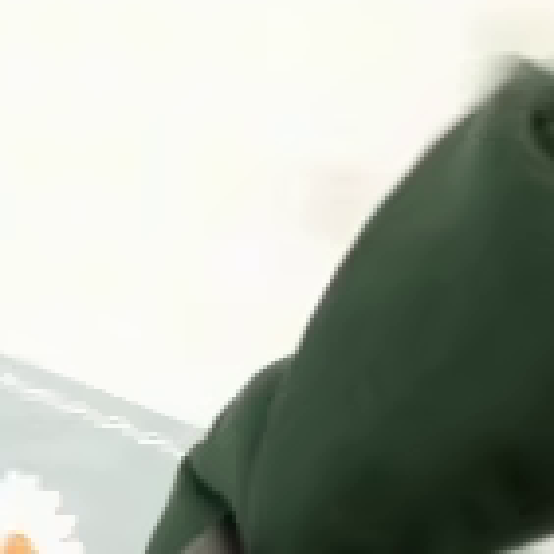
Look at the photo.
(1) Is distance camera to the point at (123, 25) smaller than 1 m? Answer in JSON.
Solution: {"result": true}
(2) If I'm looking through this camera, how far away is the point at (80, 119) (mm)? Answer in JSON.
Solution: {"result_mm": 600}
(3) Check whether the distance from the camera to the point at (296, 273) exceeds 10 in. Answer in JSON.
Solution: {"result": true}
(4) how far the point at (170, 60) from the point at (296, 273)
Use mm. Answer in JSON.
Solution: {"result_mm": 161}
